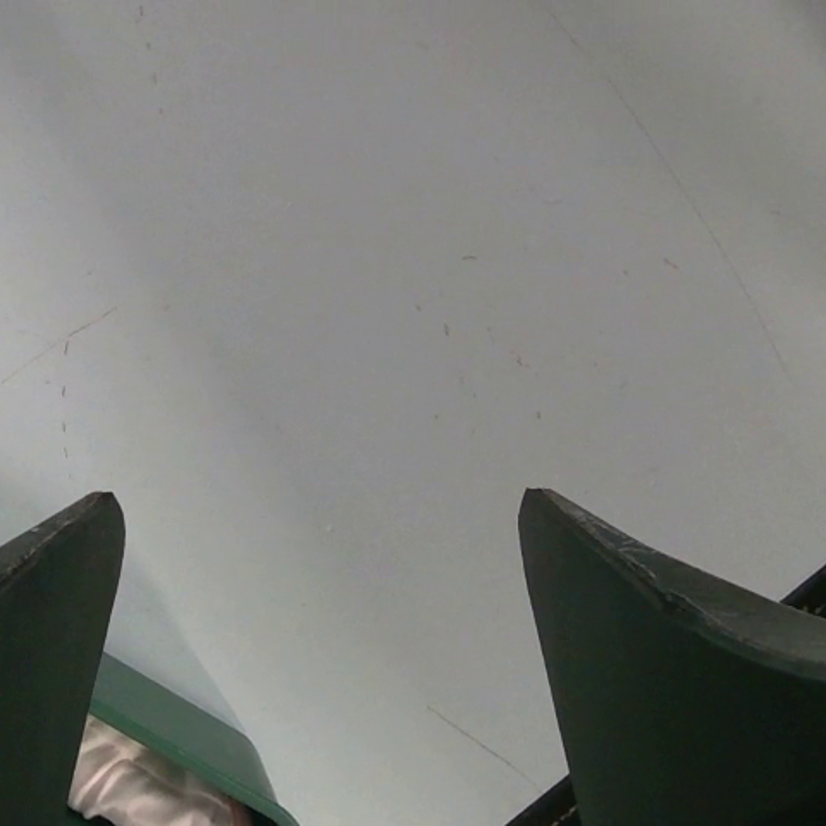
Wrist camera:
the cloth at (x=131, y=790) left/right of gripper ... Left.
